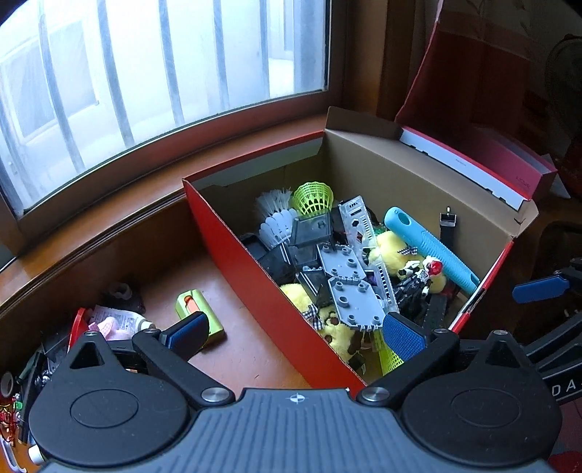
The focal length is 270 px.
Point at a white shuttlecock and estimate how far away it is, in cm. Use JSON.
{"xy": [269, 202], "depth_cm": 39.6}
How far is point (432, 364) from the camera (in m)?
0.070
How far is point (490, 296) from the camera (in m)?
0.313
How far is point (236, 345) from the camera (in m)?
0.294
